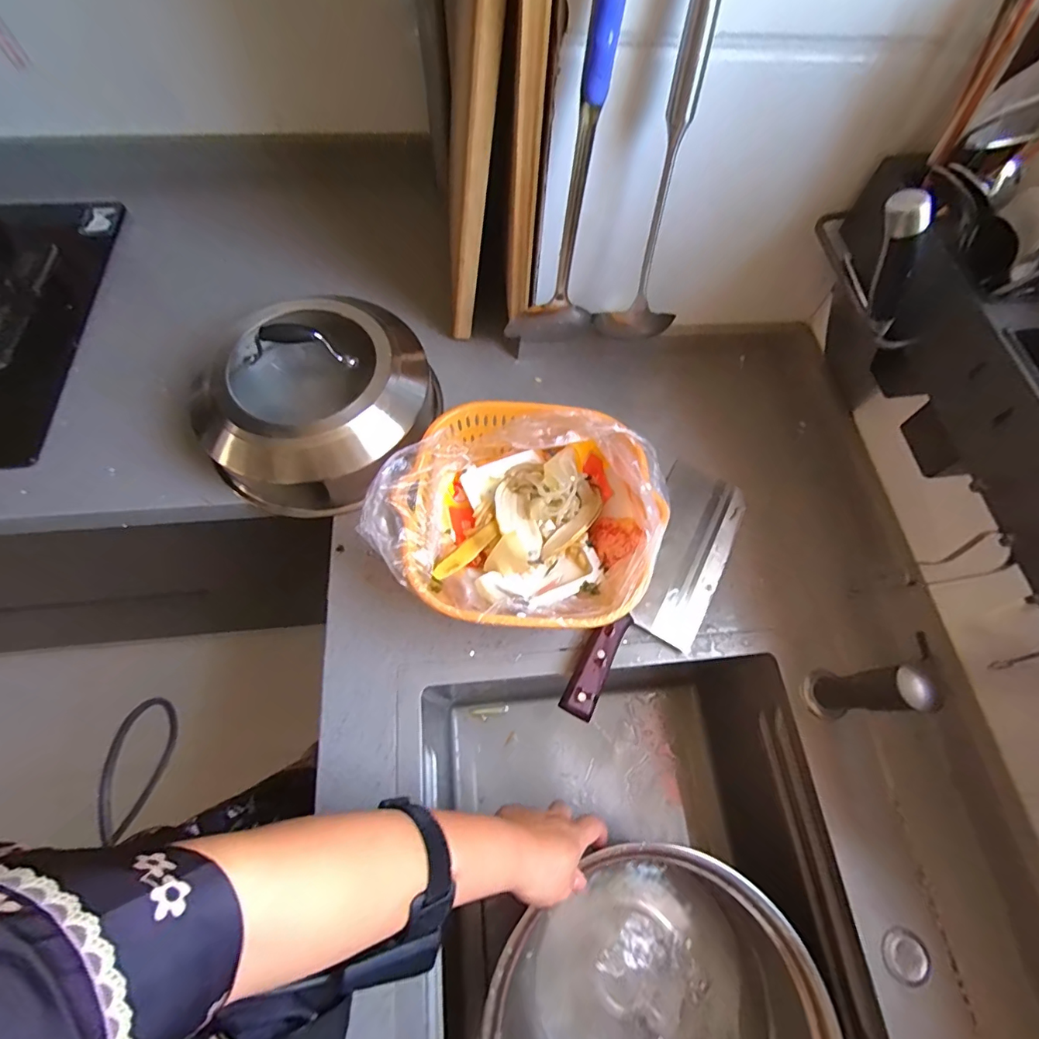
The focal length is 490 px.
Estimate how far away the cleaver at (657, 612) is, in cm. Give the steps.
Edges: (708, 476), (588, 721)
Real span ≈ 28.2 cm
Apparent span = √((708 − 588)² + (721 − 476)²) = 273 px
Distance from the camera = focal length × real span / apparent span = 490 × 28.2 / 273 = 50.6 cm
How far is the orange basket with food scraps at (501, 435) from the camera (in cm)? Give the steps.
Edges: (360, 519), (669, 517)
Real span ≈ 30.8 cm
Apparent span = √((669 − 360)² + (519 − 517)²) = 309 px
Distance from the camera = focal length × real span / apparent span = 490 × 30.8 / 309 = 48.8 cm
